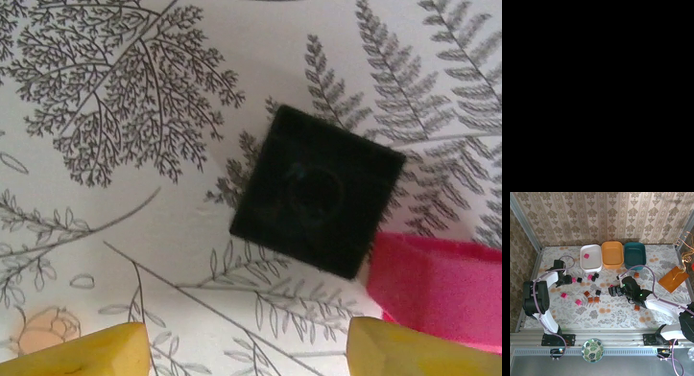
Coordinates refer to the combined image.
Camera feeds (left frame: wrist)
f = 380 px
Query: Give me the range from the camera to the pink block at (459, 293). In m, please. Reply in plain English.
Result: The camera sees the pink block at (459, 293) at a depth of 0.079 metres.
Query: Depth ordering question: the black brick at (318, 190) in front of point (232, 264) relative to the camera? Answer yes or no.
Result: Yes.
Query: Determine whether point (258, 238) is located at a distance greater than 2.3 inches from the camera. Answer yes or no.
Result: Yes.
